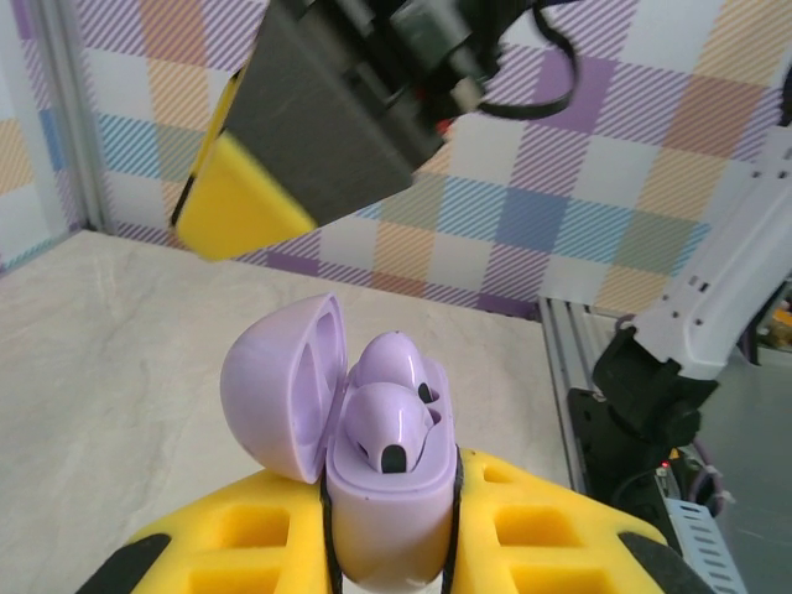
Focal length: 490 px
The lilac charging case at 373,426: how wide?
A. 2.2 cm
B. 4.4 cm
B. 4.4 cm
